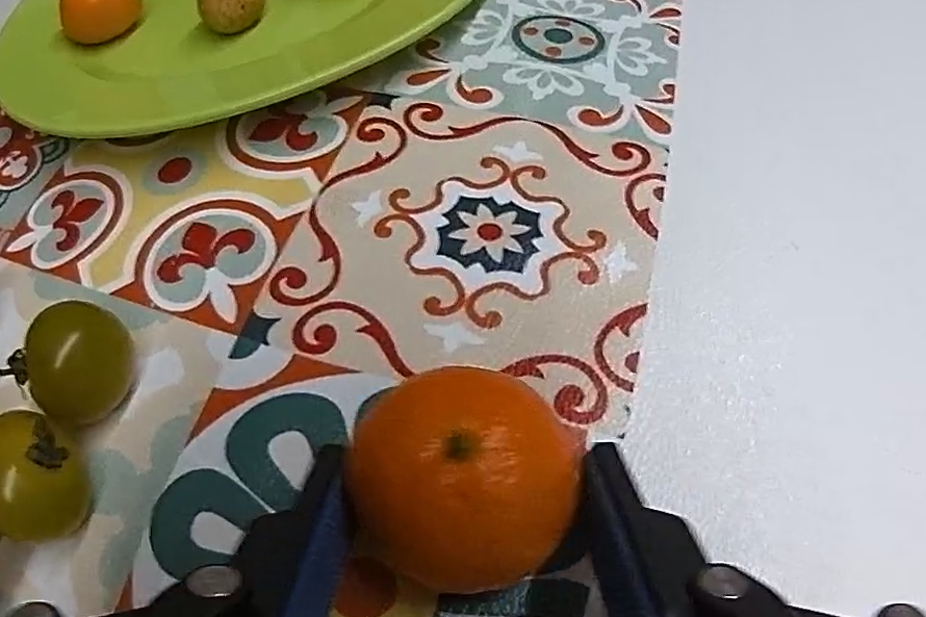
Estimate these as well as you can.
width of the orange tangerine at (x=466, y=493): 40 mm.
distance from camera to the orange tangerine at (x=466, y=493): 96 mm.
